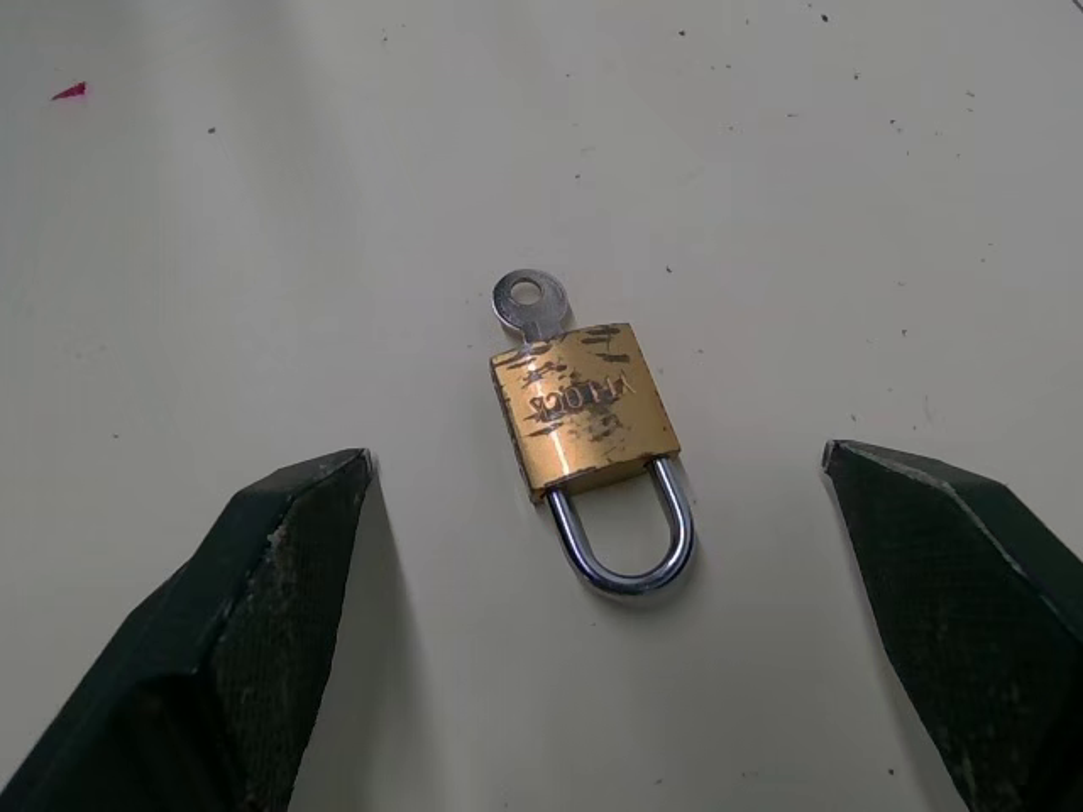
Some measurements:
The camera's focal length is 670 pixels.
Prompt: In the real world, how wide is the padlock seen at (584, 413) (cm)? No need to be exact.
Response: Something like 2 centimeters.

